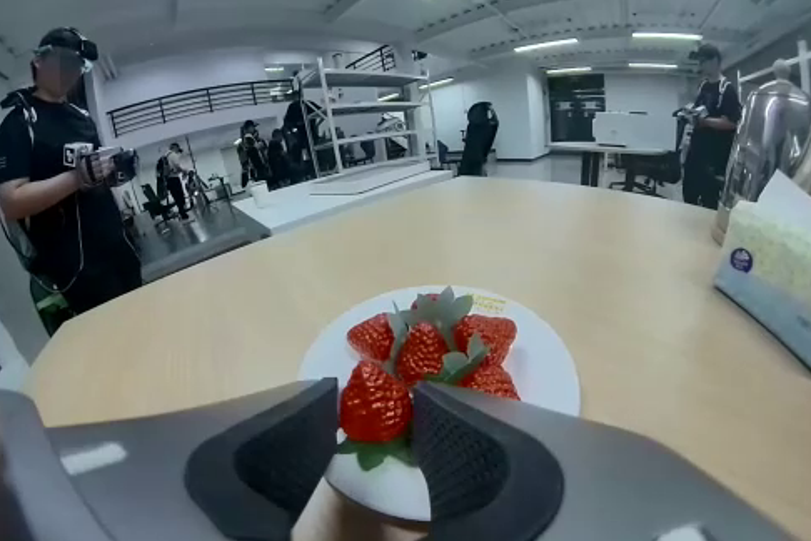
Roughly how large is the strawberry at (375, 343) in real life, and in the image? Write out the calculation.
Real span ≈ 2.3 cm
Edge pixels: (364, 321), (383, 360)
Span in the image = √((383 − 364)² + (360 − 321)²) = 43 px
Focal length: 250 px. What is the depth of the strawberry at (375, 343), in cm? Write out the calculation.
Distance from the camera = focal length × real span ÷ span in the image = 250 × 2.3 ÷ 43 = 13.4 cm
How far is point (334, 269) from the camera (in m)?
0.281
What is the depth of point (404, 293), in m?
0.191
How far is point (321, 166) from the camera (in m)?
3.342
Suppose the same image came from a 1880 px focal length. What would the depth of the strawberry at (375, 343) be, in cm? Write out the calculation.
Distance from the camera = focal length × real span ÷ span in the image = 1880 × 2.3 ÷ 43 = 100.6 cm
